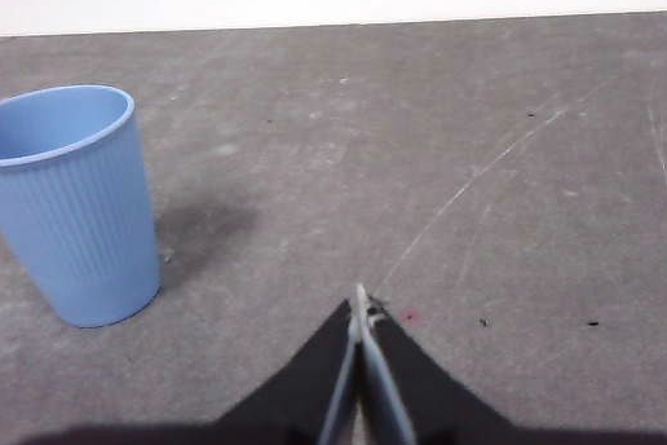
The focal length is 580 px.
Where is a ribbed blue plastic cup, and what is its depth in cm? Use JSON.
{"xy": [49, 161], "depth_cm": 23.7}
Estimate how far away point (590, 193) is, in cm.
38.2
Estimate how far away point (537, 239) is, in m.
0.35
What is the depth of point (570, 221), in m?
0.36
